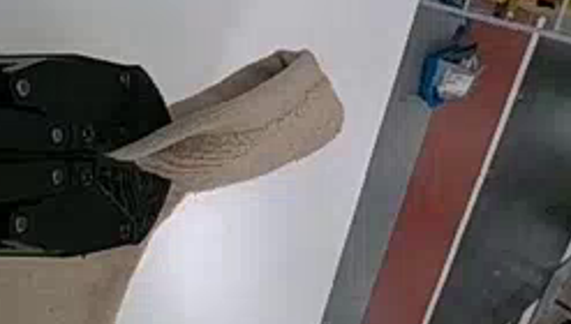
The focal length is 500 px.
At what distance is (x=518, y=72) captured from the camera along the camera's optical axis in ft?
8.924

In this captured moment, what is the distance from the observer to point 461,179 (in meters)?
2.799

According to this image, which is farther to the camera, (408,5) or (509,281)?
(509,281)

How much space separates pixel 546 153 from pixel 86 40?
3905mm

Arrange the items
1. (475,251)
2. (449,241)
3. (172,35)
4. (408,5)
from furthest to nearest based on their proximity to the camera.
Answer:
1. (475,251)
2. (449,241)
3. (408,5)
4. (172,35)

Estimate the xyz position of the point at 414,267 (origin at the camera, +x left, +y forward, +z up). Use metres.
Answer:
(-0.763, 2.881, -0.619)

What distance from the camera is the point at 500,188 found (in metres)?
3.204

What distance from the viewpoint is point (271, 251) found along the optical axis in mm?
541

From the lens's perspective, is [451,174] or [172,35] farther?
[451,174]

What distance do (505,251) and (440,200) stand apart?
4.844 ft

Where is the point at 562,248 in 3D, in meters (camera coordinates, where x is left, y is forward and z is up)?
(-3.099, 5.278, -0.975)

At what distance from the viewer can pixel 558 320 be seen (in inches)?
258.75

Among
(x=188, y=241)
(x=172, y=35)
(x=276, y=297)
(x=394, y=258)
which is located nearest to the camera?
(x=172, y=35)

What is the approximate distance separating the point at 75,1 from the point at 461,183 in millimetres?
2770

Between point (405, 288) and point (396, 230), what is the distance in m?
0.552

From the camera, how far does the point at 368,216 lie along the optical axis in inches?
89.50

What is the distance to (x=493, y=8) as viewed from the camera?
147.7cm

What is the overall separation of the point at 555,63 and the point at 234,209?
10.433 feet

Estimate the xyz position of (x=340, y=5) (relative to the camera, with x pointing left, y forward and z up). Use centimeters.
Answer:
(-5.2, 45.9, 14.5)

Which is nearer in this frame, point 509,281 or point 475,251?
point 475,251

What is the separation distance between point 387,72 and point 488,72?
221.5cm

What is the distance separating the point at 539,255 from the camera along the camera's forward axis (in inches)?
184.05

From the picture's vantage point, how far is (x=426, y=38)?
1.979 metres
